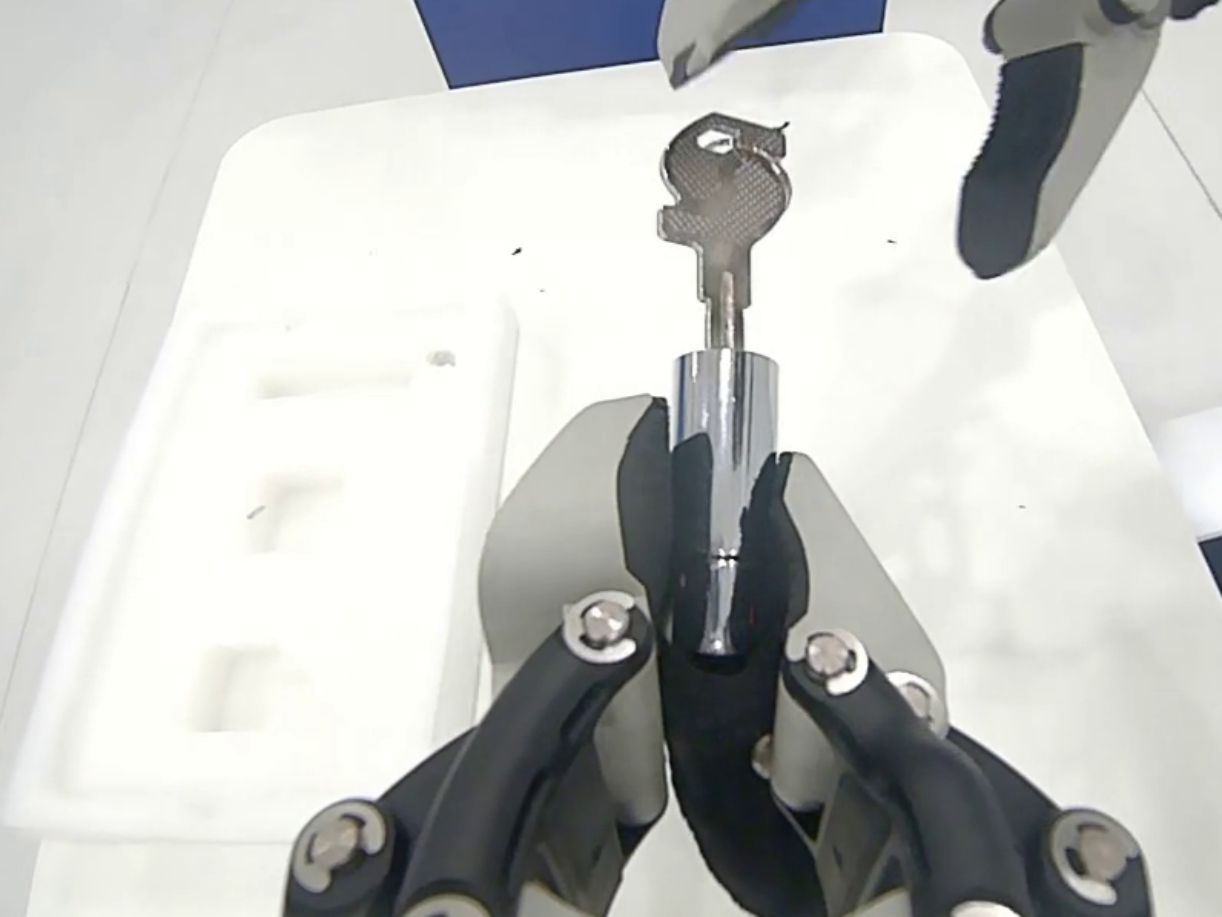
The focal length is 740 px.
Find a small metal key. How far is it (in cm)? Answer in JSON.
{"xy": [723, 171], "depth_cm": 12.7}
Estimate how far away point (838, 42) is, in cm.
59.6
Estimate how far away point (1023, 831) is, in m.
0.07
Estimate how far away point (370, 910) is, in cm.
6.5
